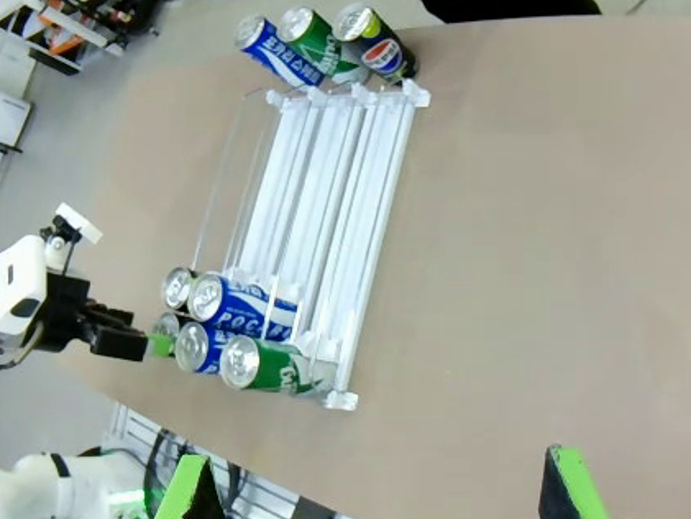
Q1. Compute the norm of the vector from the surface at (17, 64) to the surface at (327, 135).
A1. approximately 402.0cm

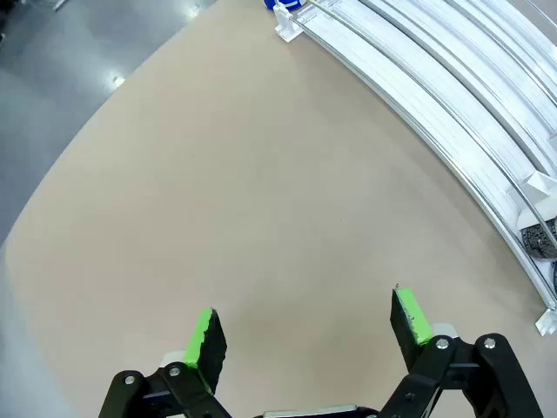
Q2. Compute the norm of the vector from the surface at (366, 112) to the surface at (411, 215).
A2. approximately 9.3cm

